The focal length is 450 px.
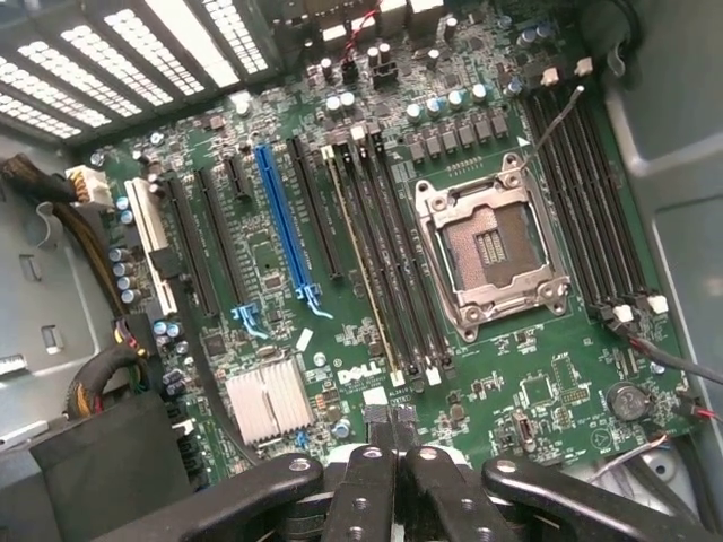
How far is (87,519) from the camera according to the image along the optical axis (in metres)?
0.181

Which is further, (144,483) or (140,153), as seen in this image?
(140,153)

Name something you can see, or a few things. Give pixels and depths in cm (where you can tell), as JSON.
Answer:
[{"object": "thin pale-edged strip", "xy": [359, 260]}, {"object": "open processor socket", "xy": [491, 248], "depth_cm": 27.1}]

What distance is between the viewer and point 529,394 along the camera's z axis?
0.897 feet

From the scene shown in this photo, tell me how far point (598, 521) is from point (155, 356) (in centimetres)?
26.2

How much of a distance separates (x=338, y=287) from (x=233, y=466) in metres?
0.134

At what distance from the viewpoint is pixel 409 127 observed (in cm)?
27.6

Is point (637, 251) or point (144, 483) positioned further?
point (637, 251)

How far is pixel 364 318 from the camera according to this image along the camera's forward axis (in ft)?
0.914

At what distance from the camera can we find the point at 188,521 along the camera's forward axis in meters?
0.079

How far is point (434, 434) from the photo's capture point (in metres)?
0.276

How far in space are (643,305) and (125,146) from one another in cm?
33.0

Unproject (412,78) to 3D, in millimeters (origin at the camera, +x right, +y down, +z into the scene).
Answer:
(33, -124, 276)

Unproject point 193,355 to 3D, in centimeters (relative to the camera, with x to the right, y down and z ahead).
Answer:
(-10.3, 4.9, 27.4)

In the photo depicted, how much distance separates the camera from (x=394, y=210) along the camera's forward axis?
0.271m

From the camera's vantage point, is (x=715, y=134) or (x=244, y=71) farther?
(x=244, y=71)

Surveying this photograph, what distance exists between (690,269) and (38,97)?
1.180ft

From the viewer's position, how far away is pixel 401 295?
27.4 centimetres
